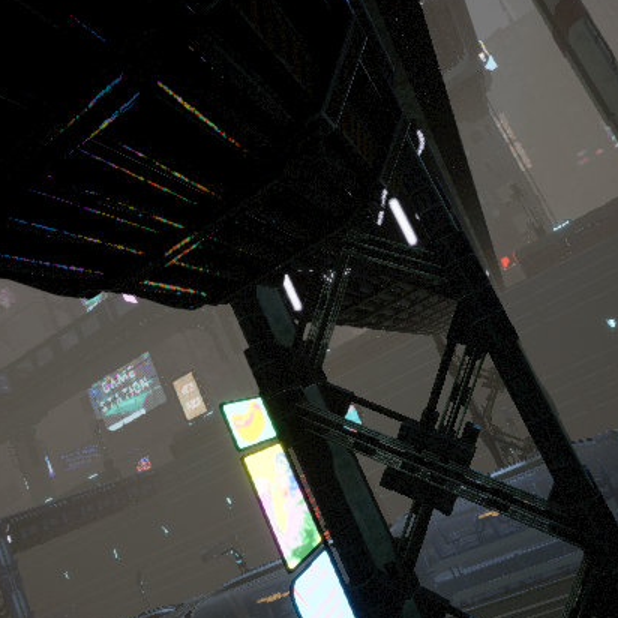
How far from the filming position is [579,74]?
18.6 meters

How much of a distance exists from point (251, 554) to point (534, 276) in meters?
28.7

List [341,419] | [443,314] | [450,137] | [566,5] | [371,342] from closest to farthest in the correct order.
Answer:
1. [341,419]
2. [450,137]
3. [443,314]
4. [566,5]
5. [371,342]

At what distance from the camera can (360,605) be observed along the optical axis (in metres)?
5.07

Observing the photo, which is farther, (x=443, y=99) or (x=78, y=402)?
(x=78, y=402)

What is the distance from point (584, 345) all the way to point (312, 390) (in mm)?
27097

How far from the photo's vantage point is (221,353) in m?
43.1

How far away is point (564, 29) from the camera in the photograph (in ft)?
58.7

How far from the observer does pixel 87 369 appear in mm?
46363

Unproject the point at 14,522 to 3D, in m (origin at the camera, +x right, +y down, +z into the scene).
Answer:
(-16.83, 12.54, 29.49)

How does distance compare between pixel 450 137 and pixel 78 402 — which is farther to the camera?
pixel 78 402

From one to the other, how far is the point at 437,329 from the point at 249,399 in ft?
39.8

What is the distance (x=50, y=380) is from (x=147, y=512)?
15796mm

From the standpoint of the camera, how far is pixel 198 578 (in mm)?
37825

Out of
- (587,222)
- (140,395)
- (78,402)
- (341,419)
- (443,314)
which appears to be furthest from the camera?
(78,402)

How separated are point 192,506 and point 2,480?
149ft

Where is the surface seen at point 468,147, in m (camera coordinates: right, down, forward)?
(14.03, -13.83, 41.04)

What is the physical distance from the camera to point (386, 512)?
31631 mm

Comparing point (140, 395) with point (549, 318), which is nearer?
point (549, 318)

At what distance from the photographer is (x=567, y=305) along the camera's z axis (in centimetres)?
2802

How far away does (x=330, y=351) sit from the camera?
35.5m

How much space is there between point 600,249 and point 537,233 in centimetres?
480

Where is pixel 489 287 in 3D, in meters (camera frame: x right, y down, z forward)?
(1.91, -0.22, 4.85)
